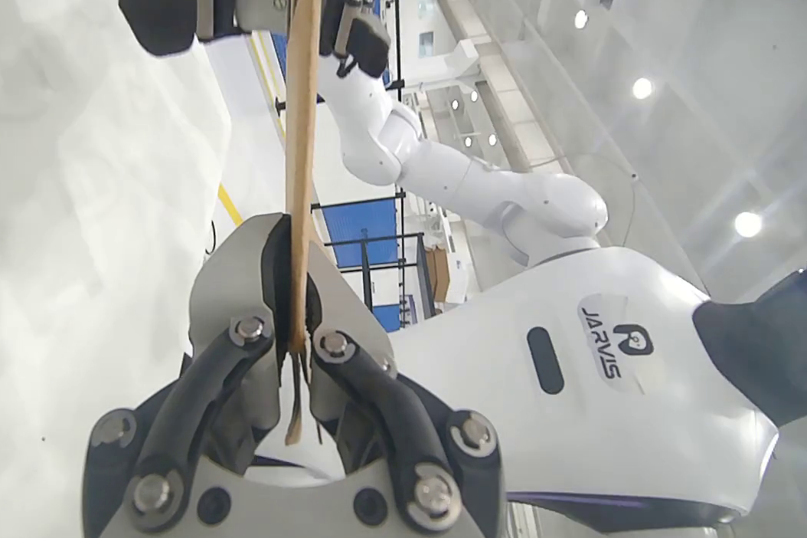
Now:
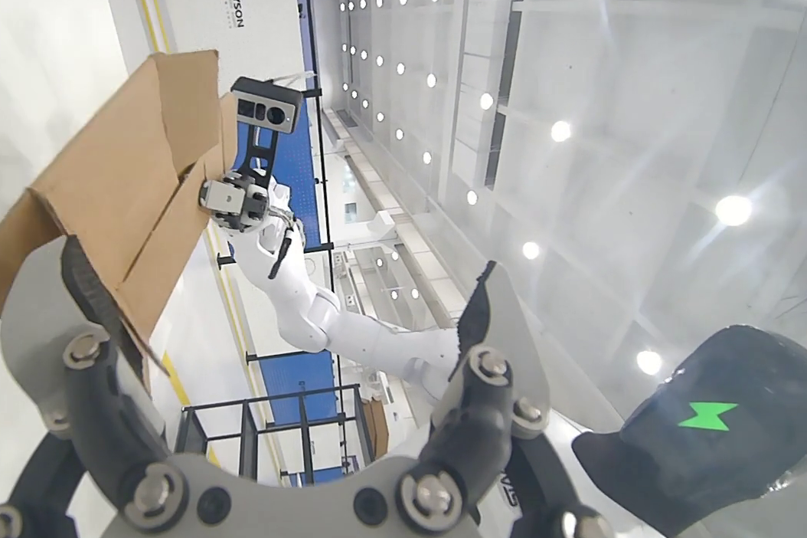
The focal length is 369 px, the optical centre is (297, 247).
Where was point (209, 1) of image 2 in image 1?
out of view
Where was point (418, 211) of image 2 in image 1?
[509, 38]
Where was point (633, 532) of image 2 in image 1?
[739, 415]
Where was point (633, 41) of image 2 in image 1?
out of view
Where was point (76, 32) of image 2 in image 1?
out of view
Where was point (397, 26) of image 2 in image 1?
out of view
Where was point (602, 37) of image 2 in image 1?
out of view
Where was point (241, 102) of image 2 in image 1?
out of view
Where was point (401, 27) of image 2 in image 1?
out of view
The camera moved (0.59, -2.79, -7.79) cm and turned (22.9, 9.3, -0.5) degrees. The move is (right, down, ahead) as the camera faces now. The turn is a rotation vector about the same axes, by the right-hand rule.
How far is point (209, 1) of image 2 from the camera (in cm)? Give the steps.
Match in image 1: out of view, so can't triangulate
Estimated depth ~ 257.6 cm
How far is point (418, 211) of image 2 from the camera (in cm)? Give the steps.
Match in image 1: (509, 38)
Lens distortion: too large to triangulate
Estimated depth ~ 639.0 cm
